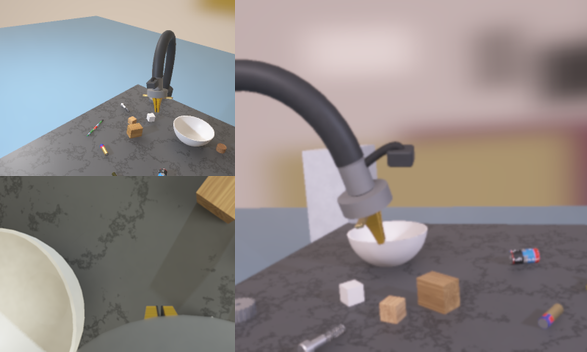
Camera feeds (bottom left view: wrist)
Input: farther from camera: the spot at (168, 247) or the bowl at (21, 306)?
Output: I'd go with the bowl at (21, 306).
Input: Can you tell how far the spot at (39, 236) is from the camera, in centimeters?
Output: It's 26.1 centimeters away.
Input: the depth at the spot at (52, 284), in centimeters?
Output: It's roughly 25.5 centimeters from the lens.
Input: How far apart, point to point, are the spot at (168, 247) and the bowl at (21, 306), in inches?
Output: That's roughly 7.6 inches.
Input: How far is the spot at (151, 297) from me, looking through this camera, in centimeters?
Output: Close to 21.7 centimeters.
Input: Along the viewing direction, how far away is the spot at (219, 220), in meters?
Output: It's roughly 0.185 meters from the lens.
